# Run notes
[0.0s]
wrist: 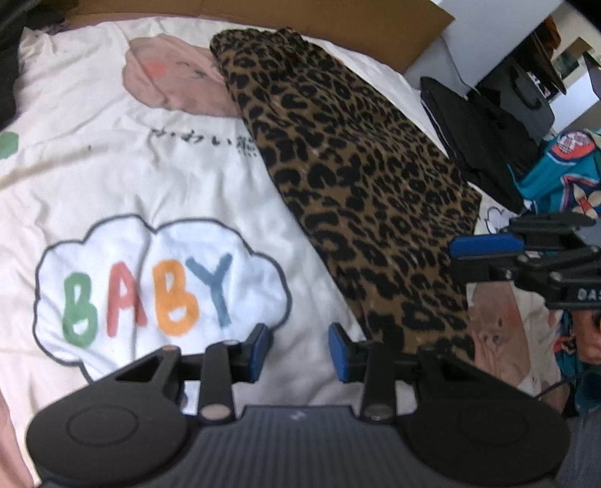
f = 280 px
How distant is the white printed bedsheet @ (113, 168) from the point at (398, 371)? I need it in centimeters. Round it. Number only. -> 21
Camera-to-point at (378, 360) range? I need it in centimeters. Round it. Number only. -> 8
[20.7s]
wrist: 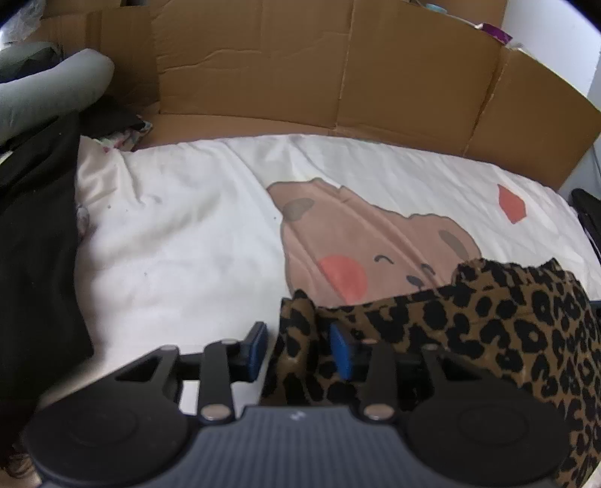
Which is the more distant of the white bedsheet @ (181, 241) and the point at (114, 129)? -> point at (114, 129)
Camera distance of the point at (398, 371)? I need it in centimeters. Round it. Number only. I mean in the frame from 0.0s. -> 8
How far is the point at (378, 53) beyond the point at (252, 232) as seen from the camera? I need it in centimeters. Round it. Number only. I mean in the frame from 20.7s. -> 7
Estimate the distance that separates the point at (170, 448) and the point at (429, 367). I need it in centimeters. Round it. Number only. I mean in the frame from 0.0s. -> 7
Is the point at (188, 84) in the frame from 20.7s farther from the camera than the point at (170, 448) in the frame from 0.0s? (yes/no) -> Yes.
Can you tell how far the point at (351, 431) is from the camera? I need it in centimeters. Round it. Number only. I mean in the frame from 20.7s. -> 5
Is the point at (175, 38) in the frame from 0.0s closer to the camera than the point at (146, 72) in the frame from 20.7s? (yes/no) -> Yes.
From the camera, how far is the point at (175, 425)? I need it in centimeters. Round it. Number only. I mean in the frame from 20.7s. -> 5
